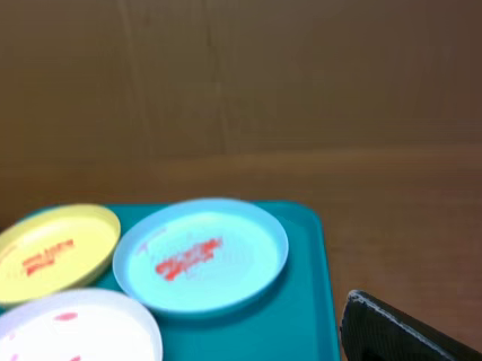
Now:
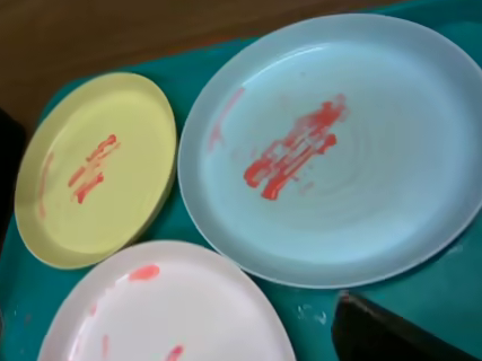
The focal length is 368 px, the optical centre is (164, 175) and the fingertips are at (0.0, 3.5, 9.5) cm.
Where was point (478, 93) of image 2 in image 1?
[282, 242]
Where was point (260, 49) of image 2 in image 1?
[177, 209]
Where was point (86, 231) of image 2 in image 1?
[25, 292]
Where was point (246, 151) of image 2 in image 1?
[160, 256]
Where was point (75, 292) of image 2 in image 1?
[4, 316]
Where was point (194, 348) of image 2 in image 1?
[90, 357]
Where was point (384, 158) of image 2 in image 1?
[236, 265]
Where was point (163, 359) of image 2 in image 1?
out of view
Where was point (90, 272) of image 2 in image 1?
[23, 305]
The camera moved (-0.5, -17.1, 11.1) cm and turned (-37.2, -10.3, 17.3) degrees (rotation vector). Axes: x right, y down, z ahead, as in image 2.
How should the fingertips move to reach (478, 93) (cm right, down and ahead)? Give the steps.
Same point in image 1: (282, 242)
Lens distortion: small
Without the rotation = (282, 242) rotated by (37.2, 10.3, -17.3) degrees = (362, -77)
Disparity in y = -77 − 93 = -170 px
Pixels from centre = -77 − 175 = -252 px
Depth = (focal length × move down − pixels from centre × move ahead) ÷ disparity = (368 × (-17.1) − (-252) × 11.1) ÷ (-170) = (-6292.8 − (-2797.2)) ÷ (-170) = -3495.6 ÷ (-170) = 20.6 cm
Right of the camera ≈ 17.8 cm
Down from the camera ≈ -4.7 cm
Offset = (right, down, depth) − fingertips = (17.8, -4.7, 20.6) − (0.0, 3.5, 9.5) = (17.8, -8.2, 11.1) cm
Would closing now pinch that exact spot? no
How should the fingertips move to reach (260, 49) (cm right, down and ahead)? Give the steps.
Same point in image 1: (177, 209)
Lens distortion: small
Without the rotation = (177, 209) rotated by (37.2, 10.3, -17.3) degrees = (224, -73)
Disparity in y = -73 − 49 = -122 px
Pixels from centre = -73 − 175 = -248 px
Depth = (focal length × move down − pixels from centre × move ahead) ÷ disparity = (368 × (-17.1) − (-248) × 11.1) ÷ (-122) = (-6292.8 − (-2752.8)) ÷ (-122) = -3540 ÷ (-122) = 29.0 cm
Right of the camera ≈ 7.6 cm
Down from the camera ≈ -10.1 cm
Offset = (right, down, depth) − fingertips = (7.6, -10.1, 29.0) − (0.0, 3.5, 9.5) = (7.6, -13.6, 19.5) cm
Would closing now pinch that exact spot? no
